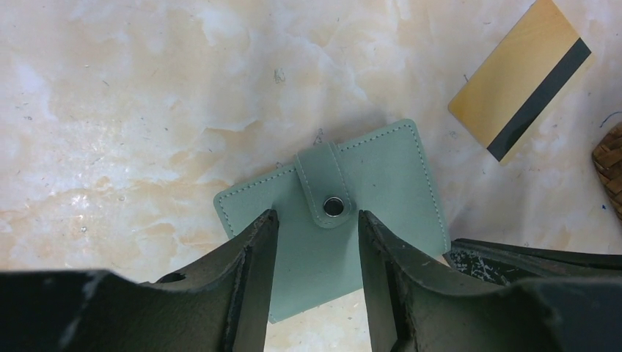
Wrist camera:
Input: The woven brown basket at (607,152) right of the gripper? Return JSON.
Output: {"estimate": true}
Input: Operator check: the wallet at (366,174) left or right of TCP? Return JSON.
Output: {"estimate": "right"}
